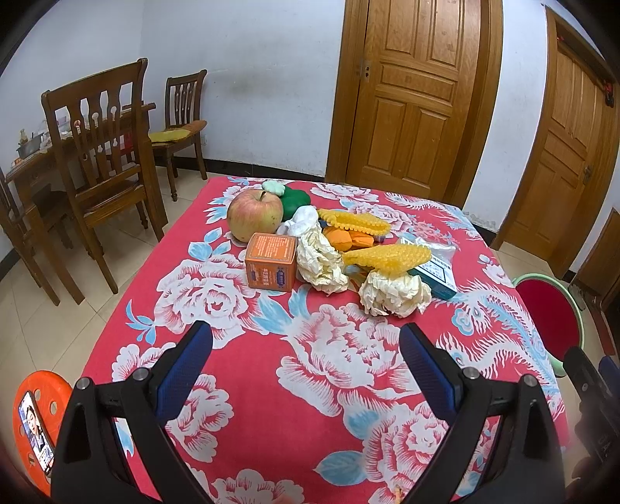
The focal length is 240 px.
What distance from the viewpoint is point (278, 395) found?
6.72 inches

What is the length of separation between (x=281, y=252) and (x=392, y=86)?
1660 millimetres

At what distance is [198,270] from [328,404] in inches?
8.29

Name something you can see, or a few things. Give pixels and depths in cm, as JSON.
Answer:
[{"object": "table", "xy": [248, 387], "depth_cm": 17.4}, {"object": "apple", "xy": [254, 215], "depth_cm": 27.5}]

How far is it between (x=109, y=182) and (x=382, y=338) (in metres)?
0.992

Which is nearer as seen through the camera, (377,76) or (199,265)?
(199,265)

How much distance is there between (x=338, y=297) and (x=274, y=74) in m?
1.603

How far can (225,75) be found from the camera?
1.305m

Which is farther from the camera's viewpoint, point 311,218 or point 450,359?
point 311,218

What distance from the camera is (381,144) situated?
5.071 feet

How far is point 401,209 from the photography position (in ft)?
1.430

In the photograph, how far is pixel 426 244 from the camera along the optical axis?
11.62 inches

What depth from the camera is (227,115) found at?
4.959ft

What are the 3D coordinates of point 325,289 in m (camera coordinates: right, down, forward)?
(0.019, 0.034, 0.249)

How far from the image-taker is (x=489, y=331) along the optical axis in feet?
0.720

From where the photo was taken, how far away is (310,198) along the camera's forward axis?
432 mm

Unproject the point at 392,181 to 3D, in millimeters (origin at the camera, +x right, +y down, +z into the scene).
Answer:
(647, -567, 1664)

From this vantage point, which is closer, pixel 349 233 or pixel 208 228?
pixel 349 233
